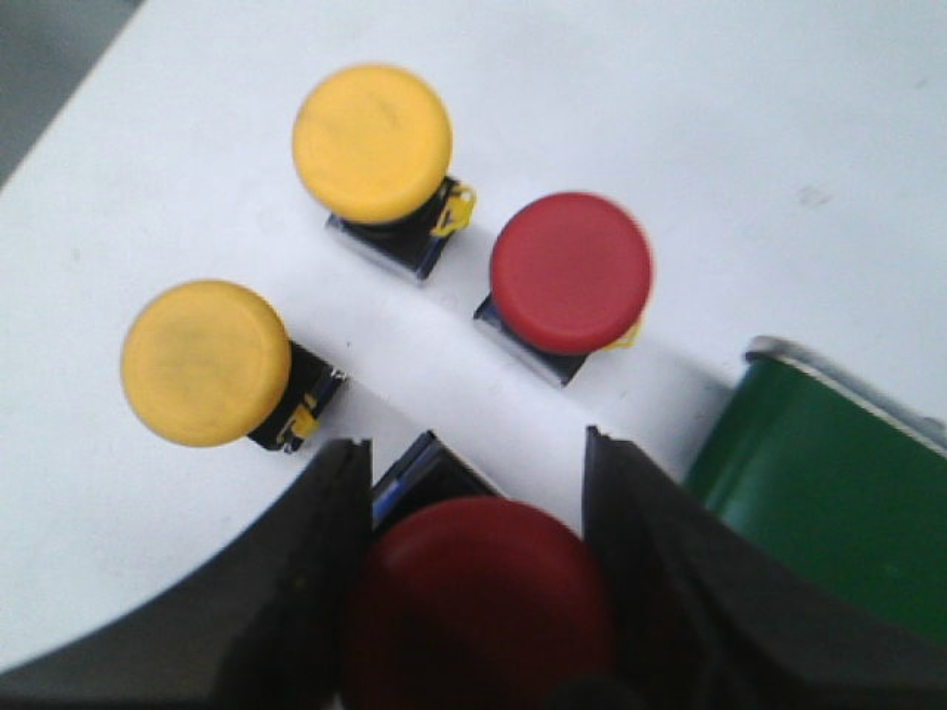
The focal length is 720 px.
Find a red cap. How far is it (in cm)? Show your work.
Pixel: (570, 262)
Edges: (490, 273), (651, 273)
Size in pixels = 651 − 490 = 161 px
Physical size ≈ 3.8 cm
Distance = focal length × physical size ÷ size in pixels = 720 × 3.8 ÷ 161 = 17.0 cm
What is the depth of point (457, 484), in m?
0.155
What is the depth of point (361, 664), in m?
0.100
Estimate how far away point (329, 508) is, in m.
0.098
